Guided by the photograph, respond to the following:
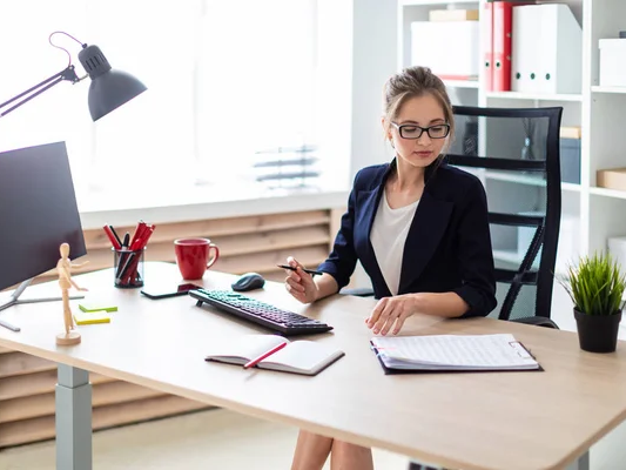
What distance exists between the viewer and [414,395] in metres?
1.73

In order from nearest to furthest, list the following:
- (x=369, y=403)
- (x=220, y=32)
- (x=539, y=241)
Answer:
1. (x=369, y=403)
2. (x=539, y=241)
3. (x=220, y=32)

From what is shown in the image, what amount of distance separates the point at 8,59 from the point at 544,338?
2.26 meters

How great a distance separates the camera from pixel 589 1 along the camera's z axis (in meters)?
3.17

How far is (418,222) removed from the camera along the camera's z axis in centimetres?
241

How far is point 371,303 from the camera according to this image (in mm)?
2365

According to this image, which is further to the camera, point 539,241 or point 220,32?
point 220,32

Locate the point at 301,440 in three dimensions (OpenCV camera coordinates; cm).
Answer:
(-3, 47, 229)

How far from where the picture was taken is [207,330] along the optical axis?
216cm

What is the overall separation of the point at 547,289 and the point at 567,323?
940mm

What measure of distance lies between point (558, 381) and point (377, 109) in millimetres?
2491

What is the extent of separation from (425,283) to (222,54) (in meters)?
1.85

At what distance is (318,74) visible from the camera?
4.22 m

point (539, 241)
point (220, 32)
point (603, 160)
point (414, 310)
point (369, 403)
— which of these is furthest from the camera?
point (220, 32)

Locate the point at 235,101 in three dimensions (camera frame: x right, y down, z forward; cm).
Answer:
(-31, -54, 404)

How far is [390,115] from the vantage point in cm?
237

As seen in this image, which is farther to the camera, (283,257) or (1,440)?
(283,257)

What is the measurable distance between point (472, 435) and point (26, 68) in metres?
2.51

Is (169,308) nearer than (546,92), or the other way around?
(169,308)

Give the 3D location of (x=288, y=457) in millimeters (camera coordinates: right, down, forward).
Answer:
(-84, 755, 3374)

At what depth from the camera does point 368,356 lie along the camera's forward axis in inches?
77.2

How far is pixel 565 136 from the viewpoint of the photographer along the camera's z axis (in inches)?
136

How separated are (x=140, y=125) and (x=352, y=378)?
2235 mm
